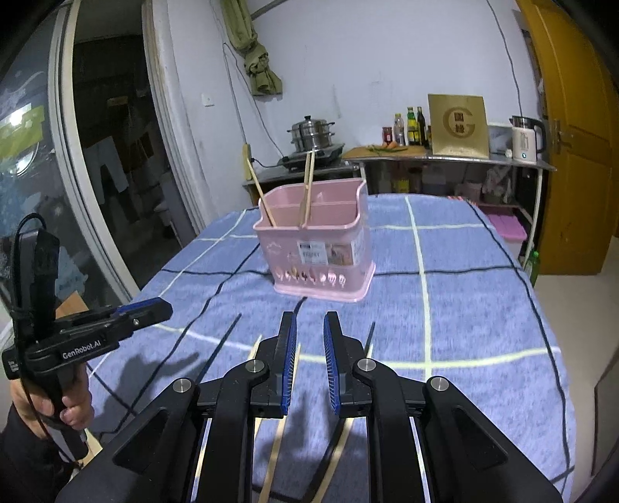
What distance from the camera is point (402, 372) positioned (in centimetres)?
20.6

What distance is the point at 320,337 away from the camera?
272 mm

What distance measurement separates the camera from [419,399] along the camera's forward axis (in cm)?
6.2

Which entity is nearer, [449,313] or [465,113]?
[449,313]

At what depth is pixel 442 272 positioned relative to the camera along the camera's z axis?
312 millimetres

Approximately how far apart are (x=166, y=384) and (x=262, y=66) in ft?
6.051

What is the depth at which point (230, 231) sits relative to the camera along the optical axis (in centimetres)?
63.1

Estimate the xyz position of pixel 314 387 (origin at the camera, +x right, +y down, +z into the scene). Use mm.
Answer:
(7, 130, 216)

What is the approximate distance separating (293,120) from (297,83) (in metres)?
0.296

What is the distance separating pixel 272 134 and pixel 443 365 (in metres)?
1.867

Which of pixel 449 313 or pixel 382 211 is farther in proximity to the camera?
pixel 382 211

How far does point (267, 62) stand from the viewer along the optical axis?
1.280 meters

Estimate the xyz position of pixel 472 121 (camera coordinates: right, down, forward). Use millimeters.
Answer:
(757, -634, 759)

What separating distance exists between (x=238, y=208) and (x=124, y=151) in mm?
2265

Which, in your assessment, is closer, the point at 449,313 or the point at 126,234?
the point at 449,313

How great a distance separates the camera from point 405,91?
3.744 ft

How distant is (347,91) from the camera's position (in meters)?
1.289

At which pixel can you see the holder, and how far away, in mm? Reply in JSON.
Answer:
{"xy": [319, 248], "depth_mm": 291}
